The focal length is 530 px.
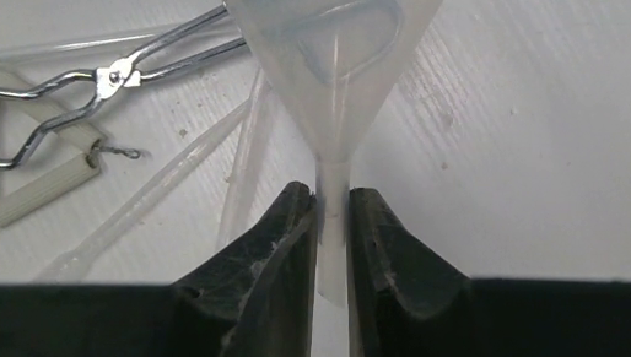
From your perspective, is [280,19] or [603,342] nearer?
[603,342]

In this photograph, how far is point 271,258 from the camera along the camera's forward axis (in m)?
0.092

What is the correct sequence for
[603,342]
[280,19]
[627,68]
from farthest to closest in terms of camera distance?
[627,68], [280,19], [603,342]

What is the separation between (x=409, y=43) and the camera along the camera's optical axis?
0.669 feet

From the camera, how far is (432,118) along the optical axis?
214mm

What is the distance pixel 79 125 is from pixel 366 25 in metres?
0.130

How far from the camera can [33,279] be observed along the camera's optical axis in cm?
24.1

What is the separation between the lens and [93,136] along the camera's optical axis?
225 mm

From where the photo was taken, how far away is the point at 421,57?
0.212m

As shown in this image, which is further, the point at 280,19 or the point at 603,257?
the point at 603,257

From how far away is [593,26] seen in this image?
20.3 centimetres

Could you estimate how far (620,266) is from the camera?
0.210 meters

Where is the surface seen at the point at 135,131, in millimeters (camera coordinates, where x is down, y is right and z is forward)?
(-20, -77, 229)

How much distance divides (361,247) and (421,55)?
13.3cm

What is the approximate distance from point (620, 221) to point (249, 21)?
0.540 feet

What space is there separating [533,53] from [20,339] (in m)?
0.212

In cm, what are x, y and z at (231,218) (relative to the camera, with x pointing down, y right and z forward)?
(1.7, -3.5, 22.8)

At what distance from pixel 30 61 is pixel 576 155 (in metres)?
0.235

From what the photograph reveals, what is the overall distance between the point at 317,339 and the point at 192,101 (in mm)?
113

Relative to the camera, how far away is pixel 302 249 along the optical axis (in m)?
0.101

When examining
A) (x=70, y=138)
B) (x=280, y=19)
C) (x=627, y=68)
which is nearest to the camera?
(x=280, y=19)

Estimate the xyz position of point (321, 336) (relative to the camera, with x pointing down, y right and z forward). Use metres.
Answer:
(0.066, 0.003, 0.228)
